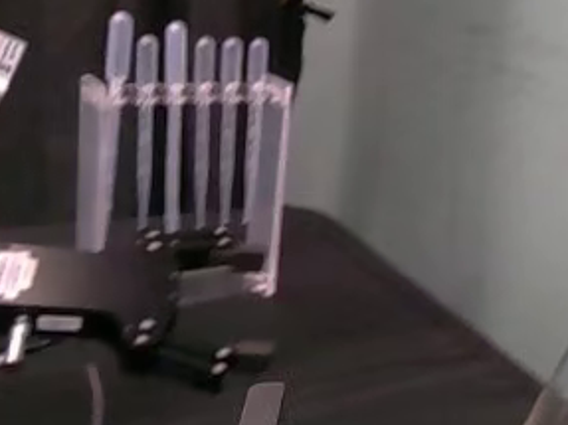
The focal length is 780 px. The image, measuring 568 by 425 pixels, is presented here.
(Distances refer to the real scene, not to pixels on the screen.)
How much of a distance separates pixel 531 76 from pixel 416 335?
1.434 feet

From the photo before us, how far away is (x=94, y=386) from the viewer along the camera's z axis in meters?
0.571

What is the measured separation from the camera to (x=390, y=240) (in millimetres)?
1296

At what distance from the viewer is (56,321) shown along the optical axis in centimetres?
43.1

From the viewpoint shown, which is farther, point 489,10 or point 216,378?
point 489,10

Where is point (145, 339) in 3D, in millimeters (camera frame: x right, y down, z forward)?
(-70, 64, 425)

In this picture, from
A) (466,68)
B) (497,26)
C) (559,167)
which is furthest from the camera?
(466,68)

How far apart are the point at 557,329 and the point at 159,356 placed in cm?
65.4

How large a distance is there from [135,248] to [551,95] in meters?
0.623

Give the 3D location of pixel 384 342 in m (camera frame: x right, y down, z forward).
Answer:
(0.083, 0.106, 0.646)

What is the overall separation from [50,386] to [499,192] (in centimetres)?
64.9

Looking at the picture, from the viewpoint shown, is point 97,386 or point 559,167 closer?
point 97,386

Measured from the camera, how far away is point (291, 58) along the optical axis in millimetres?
1290

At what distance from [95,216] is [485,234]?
1.969 feet

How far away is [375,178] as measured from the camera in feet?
4.334

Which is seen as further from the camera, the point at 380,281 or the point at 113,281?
the point at 380,281

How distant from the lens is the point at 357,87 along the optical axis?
1.353 m

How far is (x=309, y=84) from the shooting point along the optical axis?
1.529 m

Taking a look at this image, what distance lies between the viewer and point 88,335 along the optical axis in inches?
17.21

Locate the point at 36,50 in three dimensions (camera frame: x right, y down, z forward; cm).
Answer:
(-35.5, -23.8, 117.1)

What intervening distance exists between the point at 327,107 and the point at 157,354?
1081mm

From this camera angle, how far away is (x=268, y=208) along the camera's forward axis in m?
0.681

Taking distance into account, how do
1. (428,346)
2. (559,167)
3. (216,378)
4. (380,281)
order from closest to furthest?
(216,378), (428,346), (380,281), (559,167)
